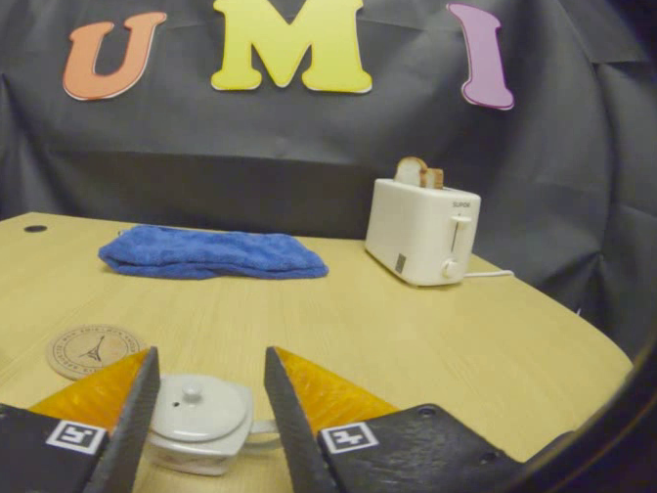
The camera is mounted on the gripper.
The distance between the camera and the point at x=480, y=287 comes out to 53.4 centimeters.
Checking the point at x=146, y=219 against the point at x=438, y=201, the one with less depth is the point at x=438, y=201.
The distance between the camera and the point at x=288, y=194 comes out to 70.2 centimeters.
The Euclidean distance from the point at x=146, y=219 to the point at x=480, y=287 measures 77.3 centimeters.
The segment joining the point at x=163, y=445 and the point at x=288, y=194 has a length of 64.9 centimeters.
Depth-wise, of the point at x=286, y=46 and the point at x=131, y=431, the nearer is the point at x=131, y=431.
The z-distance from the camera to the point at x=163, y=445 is 10.0 centimeters.
